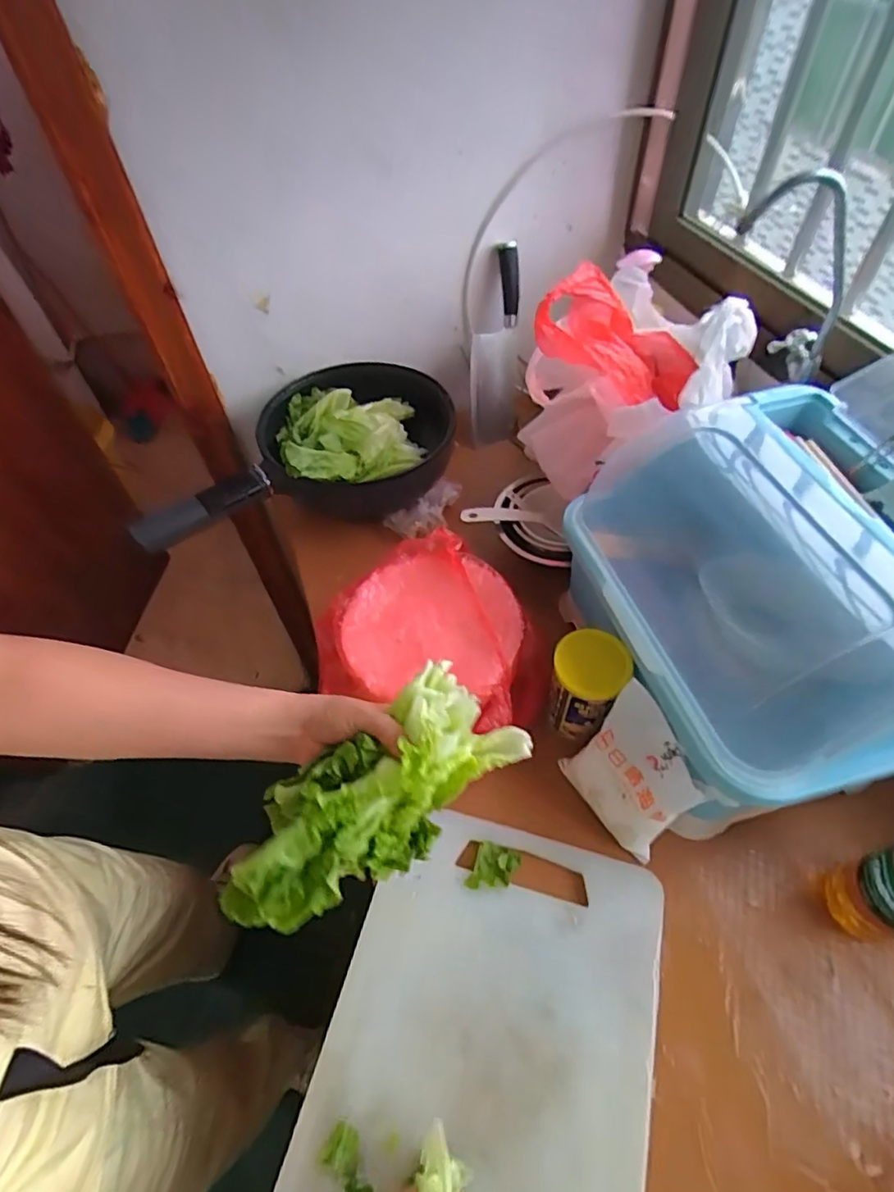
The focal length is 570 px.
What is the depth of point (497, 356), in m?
0.915
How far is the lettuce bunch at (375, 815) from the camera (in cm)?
39.7
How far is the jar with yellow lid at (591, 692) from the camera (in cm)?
59.7
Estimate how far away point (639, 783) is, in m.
0.510
